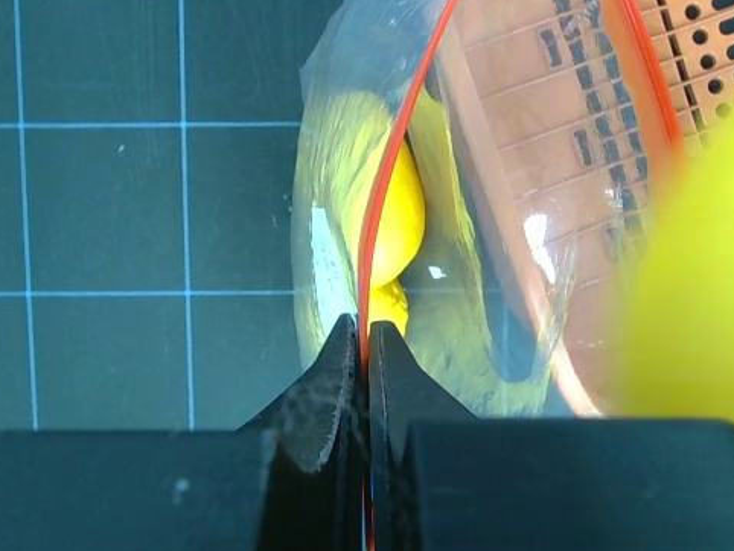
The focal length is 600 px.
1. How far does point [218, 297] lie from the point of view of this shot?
39.1 centimeters
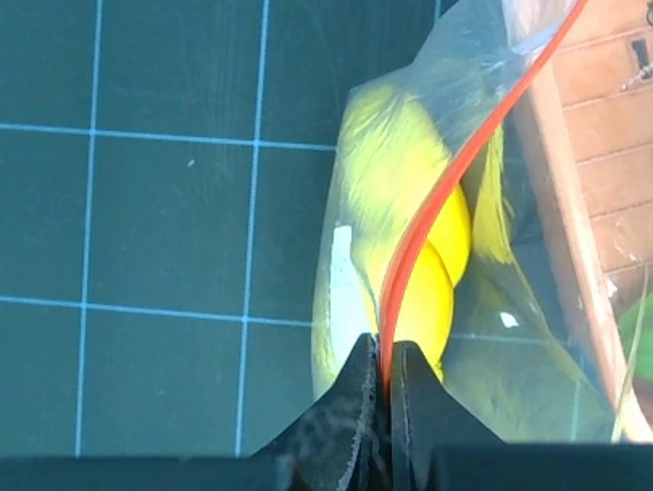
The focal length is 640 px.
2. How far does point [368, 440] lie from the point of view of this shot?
8.6 centimeters
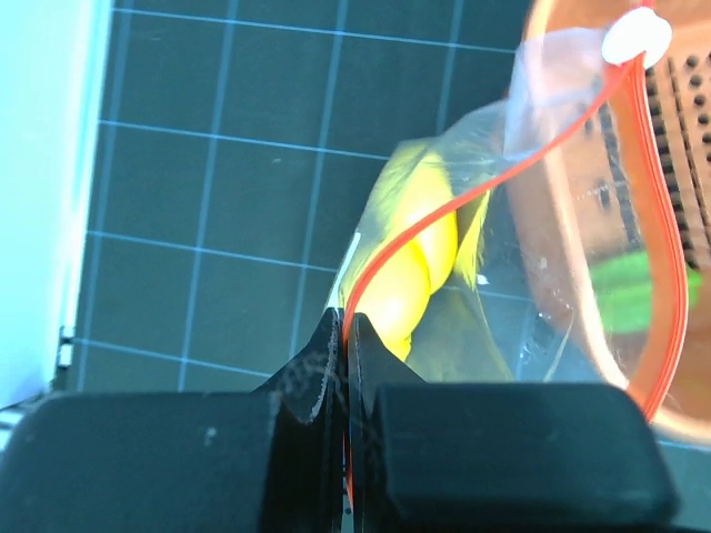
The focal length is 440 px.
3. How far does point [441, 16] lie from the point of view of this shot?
38.6 centimeters
